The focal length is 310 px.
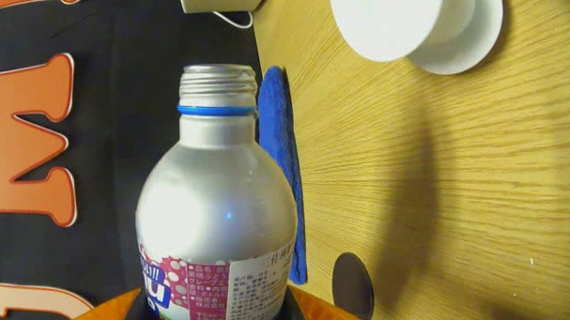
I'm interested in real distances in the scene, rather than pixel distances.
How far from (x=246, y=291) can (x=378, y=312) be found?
204 mm

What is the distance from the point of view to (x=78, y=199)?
43.3 centimetres

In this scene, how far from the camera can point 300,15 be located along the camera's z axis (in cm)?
35.2

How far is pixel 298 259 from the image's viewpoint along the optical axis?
1.417 feet

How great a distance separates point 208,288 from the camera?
79 mm

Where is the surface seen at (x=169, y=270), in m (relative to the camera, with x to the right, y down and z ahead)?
(-0.033, 0.038, 0.080)

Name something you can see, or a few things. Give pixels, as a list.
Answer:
- tilted water bottle (216, 221)

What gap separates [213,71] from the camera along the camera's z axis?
8.4cm

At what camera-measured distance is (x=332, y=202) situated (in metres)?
0.34

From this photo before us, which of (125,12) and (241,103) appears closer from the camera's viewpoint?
(241,103)

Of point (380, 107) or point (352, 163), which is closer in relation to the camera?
point (380, 107)

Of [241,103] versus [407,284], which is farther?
[407,284]

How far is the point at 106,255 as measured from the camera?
17.29 inches

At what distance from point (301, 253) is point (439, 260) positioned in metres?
0.28

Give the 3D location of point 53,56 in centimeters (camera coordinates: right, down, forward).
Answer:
(-43.9, -24.9, 43.5)

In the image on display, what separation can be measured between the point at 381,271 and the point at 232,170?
0.21 metres

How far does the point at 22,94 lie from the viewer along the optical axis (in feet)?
1.32

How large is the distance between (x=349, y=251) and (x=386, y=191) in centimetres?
9.8
